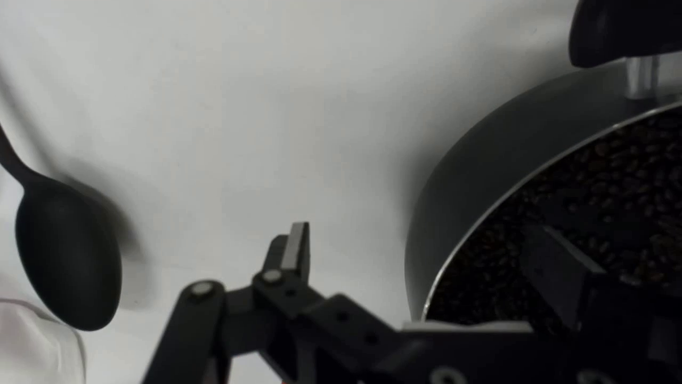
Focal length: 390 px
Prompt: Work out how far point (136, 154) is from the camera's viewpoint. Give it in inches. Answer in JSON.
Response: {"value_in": 11.0}

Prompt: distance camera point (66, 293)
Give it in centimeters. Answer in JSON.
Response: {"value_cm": 29.2}

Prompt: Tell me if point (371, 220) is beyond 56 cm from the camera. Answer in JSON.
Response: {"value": false}

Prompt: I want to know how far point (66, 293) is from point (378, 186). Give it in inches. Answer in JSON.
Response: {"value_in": 9.7}

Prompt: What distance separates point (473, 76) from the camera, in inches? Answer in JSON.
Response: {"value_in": 9.7}

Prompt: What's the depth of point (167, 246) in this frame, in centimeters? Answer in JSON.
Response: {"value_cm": 31.4}

